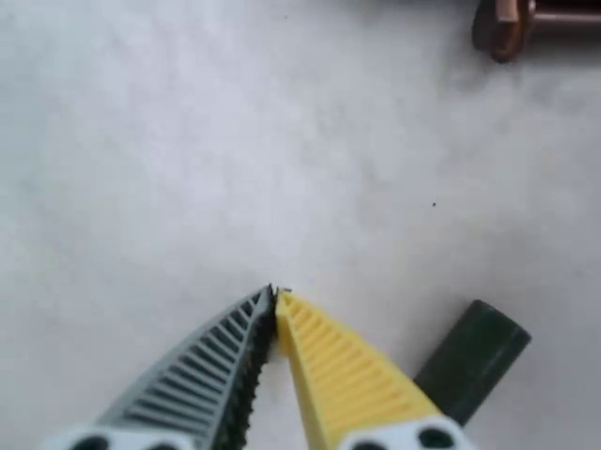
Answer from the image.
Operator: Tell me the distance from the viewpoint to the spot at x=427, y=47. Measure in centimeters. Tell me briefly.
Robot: It's 12.2 centimetres away.
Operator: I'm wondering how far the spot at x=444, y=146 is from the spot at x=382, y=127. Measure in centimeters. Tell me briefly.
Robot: approx 1.9 centimetres
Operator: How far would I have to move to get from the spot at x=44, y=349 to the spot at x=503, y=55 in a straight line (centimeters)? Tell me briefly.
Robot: Best guess: 15.7 centimetres.
